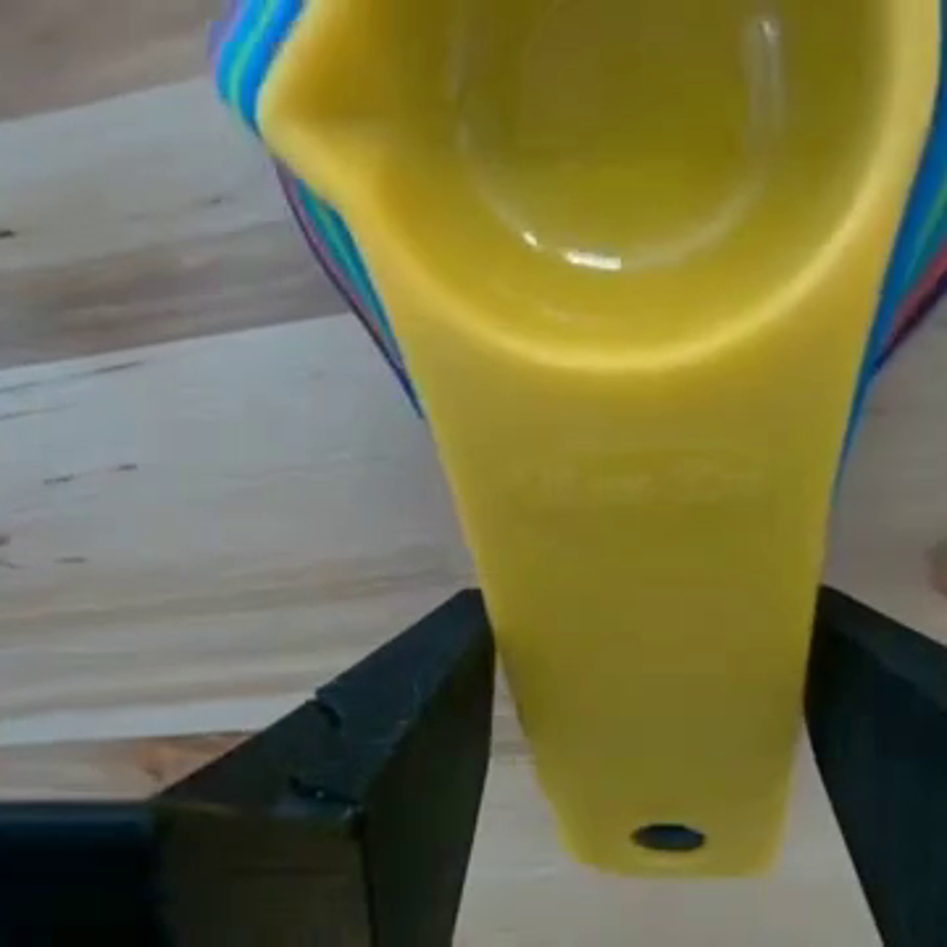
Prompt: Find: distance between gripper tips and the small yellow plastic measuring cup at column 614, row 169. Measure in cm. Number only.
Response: 5.5

